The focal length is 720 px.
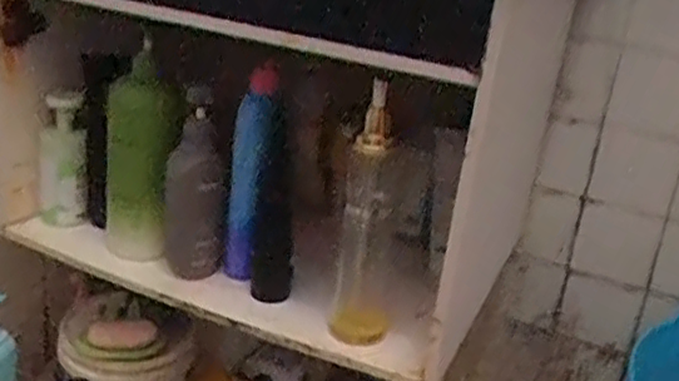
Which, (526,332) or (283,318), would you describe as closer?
(283,318)

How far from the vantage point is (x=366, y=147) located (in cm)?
68.7

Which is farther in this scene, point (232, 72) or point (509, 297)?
point (509, 297)

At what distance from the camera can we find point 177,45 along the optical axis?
0.796 meters

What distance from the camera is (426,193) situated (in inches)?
32.77

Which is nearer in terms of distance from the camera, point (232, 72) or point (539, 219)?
point (232, 72)

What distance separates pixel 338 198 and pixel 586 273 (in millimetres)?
522

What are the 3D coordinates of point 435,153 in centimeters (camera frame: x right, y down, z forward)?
(10.7, -4.1, 80.5)

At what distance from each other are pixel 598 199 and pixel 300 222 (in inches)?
19.40

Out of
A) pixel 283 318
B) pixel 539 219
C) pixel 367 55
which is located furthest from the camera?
pixel 539 219

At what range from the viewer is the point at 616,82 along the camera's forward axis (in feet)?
2.796

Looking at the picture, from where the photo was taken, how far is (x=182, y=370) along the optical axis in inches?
40.78

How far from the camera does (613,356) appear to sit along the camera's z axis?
1.098m

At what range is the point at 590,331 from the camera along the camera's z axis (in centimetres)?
109.7

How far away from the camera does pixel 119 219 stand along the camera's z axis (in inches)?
33.75

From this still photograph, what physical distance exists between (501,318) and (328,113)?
567mm

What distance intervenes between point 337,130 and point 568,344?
0.620 meters

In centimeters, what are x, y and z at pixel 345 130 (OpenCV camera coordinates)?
(0.5, -5.8, 69.6)

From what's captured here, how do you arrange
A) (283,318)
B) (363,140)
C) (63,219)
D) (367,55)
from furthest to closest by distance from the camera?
1. (63,219)
2. (283,318)
3. (363,140)
4. (367,55)

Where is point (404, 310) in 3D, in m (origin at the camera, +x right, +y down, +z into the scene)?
(0.072, 0.133, 0.799)

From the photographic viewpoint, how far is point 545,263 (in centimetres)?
108.6

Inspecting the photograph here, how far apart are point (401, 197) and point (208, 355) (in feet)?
1.331

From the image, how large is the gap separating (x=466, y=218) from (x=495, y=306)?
6.20 inches
